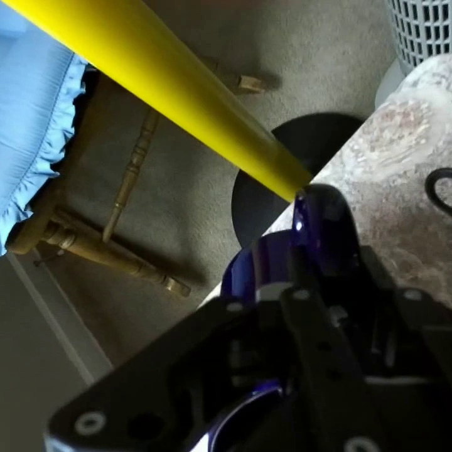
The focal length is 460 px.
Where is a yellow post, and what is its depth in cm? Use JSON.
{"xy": [111, 30], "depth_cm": 32.3}
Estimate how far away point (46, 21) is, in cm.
29.9
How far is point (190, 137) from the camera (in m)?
1.057
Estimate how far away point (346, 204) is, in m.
0.170
